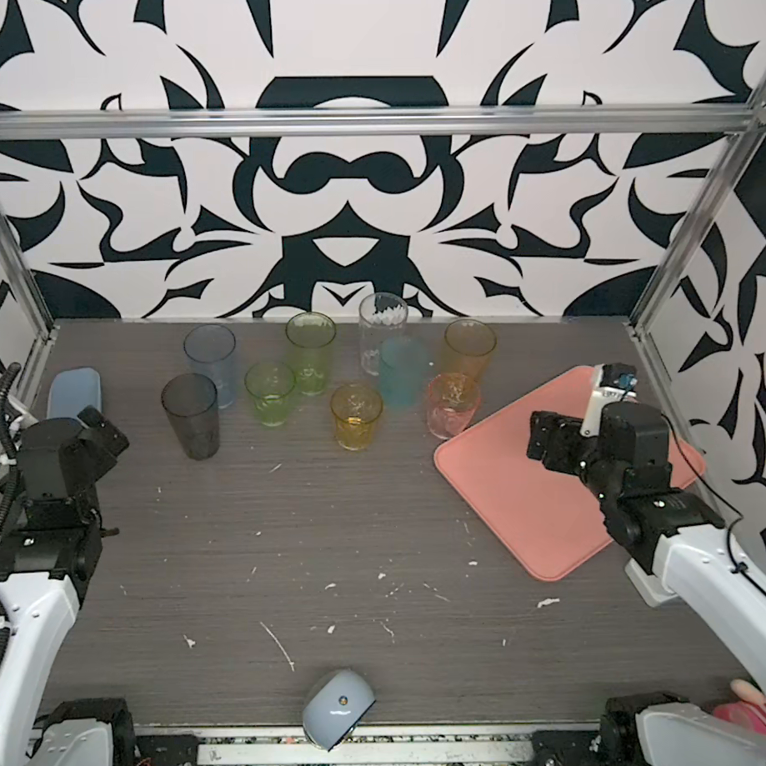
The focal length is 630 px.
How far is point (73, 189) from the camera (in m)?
1.064
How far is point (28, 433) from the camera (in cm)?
61.6
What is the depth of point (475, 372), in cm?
105.7
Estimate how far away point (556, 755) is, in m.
0.757
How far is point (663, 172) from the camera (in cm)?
104.9
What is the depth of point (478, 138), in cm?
101.2
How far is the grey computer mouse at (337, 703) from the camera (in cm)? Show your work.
Opposite edges: (307, 733), (367, 673)
Physical span ~ 9.5 cm
Apparent span = sqrt((367 - 307)**2 + (733 - 673)**2) = 85 px
Depth = focal length * physical span / apparent span = 630 * 9.5 / 85 = 70.4 cm
